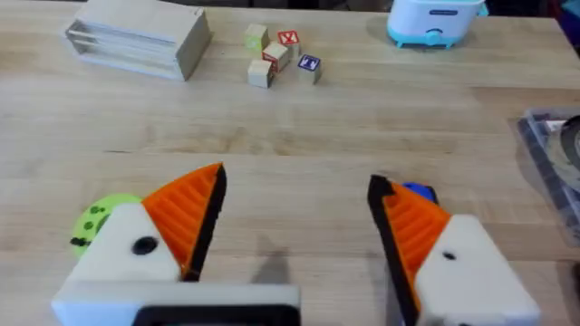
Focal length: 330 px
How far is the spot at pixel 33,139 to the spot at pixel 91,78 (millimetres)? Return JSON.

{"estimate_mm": 123}

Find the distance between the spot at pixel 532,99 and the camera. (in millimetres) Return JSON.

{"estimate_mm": 523}

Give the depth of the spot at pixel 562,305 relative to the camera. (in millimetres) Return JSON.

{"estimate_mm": 368}

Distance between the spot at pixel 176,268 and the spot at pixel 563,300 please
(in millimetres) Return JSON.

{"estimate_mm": 444}

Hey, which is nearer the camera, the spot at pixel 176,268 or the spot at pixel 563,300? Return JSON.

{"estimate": "spot at pixel 176,268"}

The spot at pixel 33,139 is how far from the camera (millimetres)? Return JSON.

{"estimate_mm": 457}

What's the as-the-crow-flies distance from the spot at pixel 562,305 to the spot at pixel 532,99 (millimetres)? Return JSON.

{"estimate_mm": 311}

